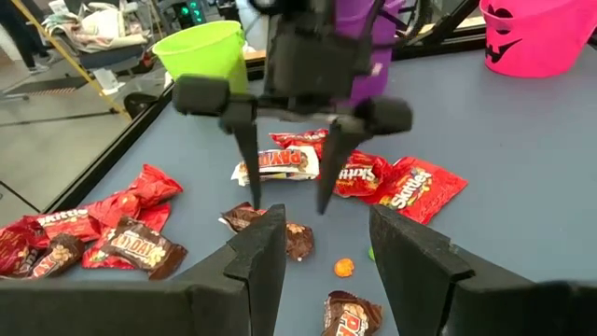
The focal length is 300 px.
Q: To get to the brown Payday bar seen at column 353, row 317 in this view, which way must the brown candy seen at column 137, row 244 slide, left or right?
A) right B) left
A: A
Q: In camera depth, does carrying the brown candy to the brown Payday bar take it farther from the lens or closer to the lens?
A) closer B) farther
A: A
